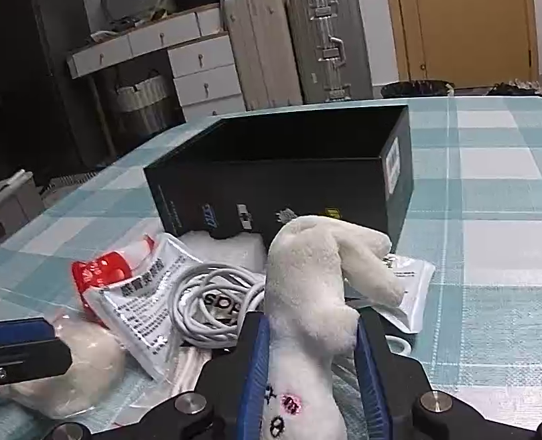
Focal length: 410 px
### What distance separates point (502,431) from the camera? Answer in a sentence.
In camera coordinates, point (502,431) has a depth of 0.068 m.

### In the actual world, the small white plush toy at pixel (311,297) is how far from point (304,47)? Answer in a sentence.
Measured point to point, the small white plush toy at pixel (311,297) and point (304,47) are 1.971 m apart.

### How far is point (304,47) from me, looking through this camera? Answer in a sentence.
From where the picture was taken, point (304,47) is about 1.887 m away.

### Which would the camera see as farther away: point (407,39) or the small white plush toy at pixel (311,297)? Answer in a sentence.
In terms of distance to the camera, between point (407,39) and the small white plush toy at pixel (311,297) the larger belongs to point (407,39).

